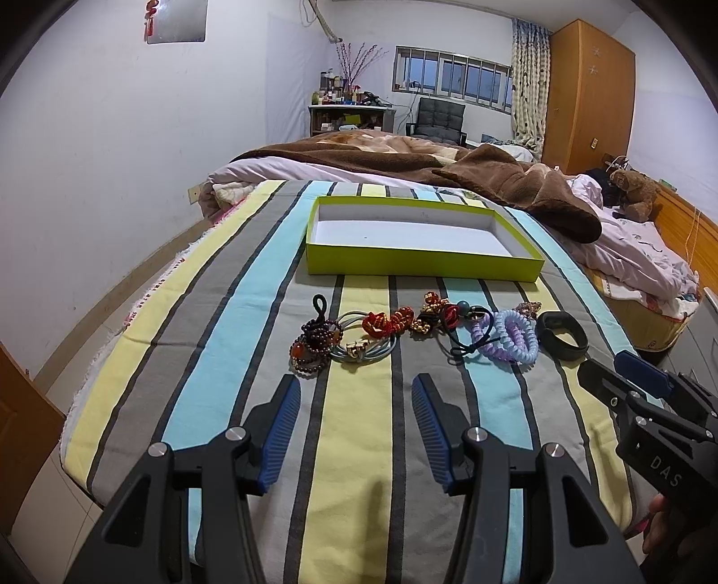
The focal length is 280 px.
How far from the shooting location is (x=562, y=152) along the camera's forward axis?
4.649ft

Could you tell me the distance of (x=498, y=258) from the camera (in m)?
0.266

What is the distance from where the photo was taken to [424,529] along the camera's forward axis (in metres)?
0.108

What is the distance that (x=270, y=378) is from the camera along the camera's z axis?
0.182m

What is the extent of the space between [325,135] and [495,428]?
131.7 cm

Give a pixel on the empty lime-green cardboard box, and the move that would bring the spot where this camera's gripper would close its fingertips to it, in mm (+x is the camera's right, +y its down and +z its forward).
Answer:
[422,265], offset (69, -79, 141)

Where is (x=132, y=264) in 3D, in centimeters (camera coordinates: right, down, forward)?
(-104.9, -21.4, 98.3)

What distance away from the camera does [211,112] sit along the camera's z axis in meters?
1.098

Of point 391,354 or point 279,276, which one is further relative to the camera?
point 279,276

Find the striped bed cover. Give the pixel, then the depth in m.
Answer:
(189,342), 0.199 m

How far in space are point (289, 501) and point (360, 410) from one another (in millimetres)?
73

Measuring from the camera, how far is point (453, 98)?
198.4cm

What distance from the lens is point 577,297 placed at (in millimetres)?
275

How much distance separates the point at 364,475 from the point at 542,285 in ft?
1.002

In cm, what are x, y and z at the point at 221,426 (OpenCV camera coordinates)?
(-8.4, 7.4, 14.9)

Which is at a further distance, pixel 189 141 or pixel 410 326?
pixel 189 141

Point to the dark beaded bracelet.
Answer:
(314,344)

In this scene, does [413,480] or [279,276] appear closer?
[413,480]

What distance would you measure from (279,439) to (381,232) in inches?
12.07

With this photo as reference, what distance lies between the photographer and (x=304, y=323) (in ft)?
0.738
